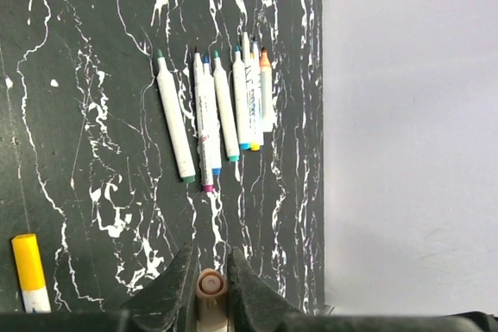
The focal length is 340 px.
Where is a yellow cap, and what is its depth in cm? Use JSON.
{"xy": [25, 244], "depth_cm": 18.5}
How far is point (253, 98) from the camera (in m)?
0.40
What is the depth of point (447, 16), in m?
0.56
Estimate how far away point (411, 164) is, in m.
0.63
